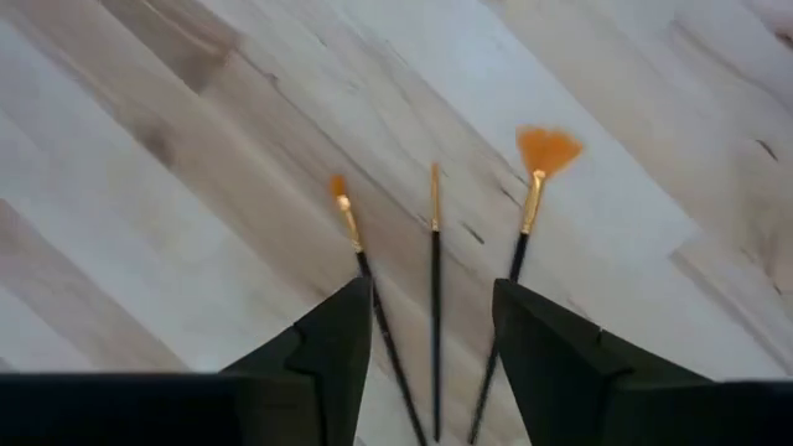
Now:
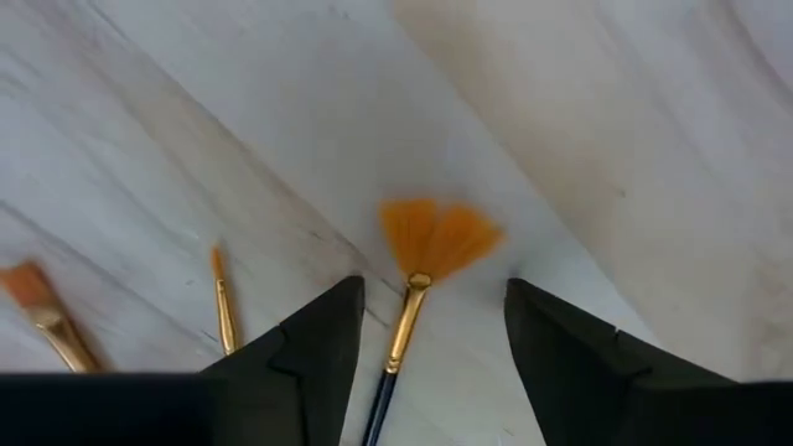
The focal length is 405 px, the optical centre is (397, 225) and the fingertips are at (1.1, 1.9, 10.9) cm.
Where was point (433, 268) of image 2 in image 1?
[546, 168]
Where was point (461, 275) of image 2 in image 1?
[562, 173]
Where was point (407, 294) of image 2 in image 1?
[531, 184]
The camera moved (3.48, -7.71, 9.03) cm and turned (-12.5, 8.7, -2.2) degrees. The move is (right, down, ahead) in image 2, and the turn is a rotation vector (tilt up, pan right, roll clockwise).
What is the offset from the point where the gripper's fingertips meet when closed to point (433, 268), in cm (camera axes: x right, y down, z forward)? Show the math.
Same point in image 1: (546, 168)
Lens distortion: small
With the camera's turn undone = (546, 168) rotated by (12.5, -8.7, 2.2) degrees = (489, 83)
Disparity in y = 83 − 268 = -185 px
Pixels from centre = 83 − 225 = -142 px
Depth = (focal length × move down − pixels from centre × move ahead) / disparity = (405 × (-7.71) − (-142) × 9.03) / (-185) = (-3122.55 − (-1282.26)) / (-185) = -1840.29 / (-185) = 9.9 cm
Right of the camera = (x − centre x) × depth / focal length = (433 − 397) × 9.9 / 405 = 0.9 cm
Down from the camera = (y − centre y) × depth / focal length = (268 − 225) × 9.9 / 405 = 1.1 cm
From the fingertips = (right, down, depth) − fingertips = (0.9, 1.1, 9.9) − (1.1, 1.9, 10.9) = (-0.2, -0.8, -1.0) cm
Is that point where the fingertips would close? maybe
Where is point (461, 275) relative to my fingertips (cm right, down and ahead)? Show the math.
Same point in image 1: (562, 173)
Lens distortion: small
With the camera's turn undone = (562, 173) rotated by (12.5, -8.7, 2.2) degrees = (504, 89)
Disparity in y = 89 − 275 = -186 px
Pixels from centre = 89 − 225 = -136 px
Depth = (focal length × move down − pixels from centre × move ahead) / disparity = (405 × (-7.71) − (-136) × 9.03) / (-186) = (-3122.55 − (-1228.08)) / (-186) = -1894.47 / (-186) = 10.2 cm
Right of the camera = (x − centre x) × depth / focal length = (461 − 397) × 10.2 / 405 = 1.6 cm
Down from the camera = (y − centre y) × depth / focal length = (275 − 225) × 10.2 / 405 = 1.3 cm
From the fingertips = (right, down, depth) − fingertips = (1.6, 1.3, 10.2) − (1.1, 1.9, 10.9) = (0.5, -0.6, -0.7) cm
Is that point where the fingertips would close? yes
